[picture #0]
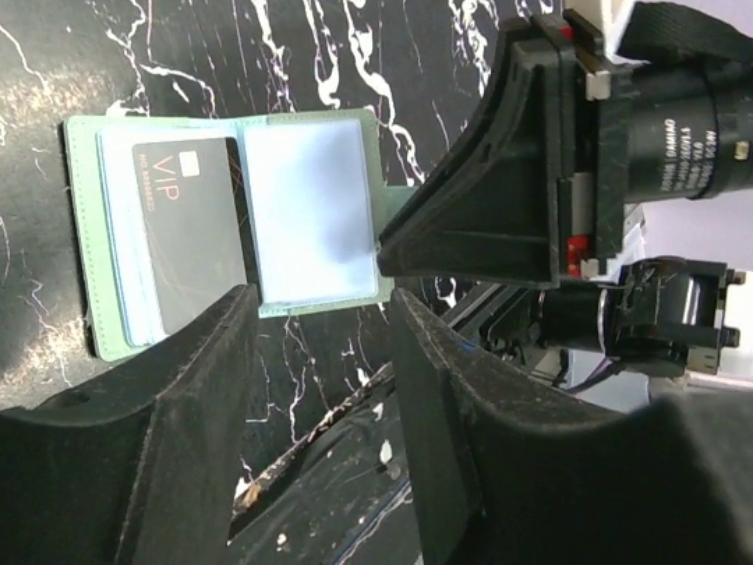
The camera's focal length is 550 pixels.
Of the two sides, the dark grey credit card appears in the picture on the left.
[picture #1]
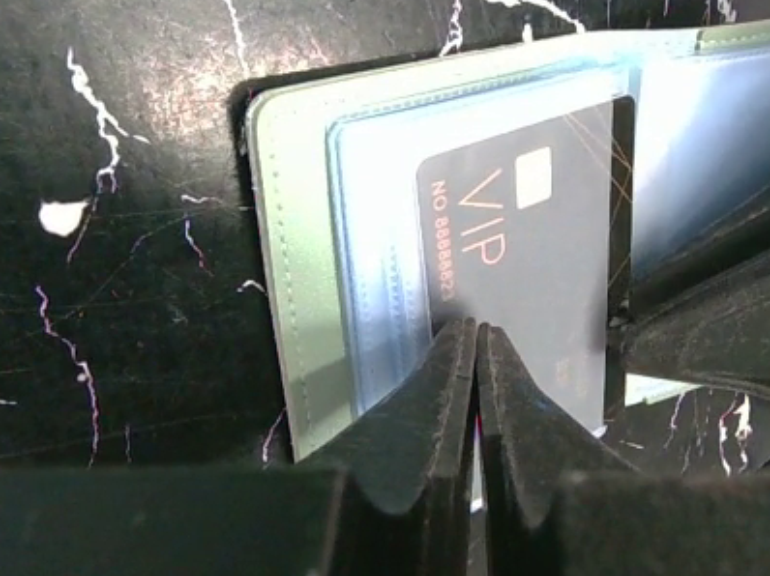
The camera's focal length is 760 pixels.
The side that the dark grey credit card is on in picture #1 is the right.
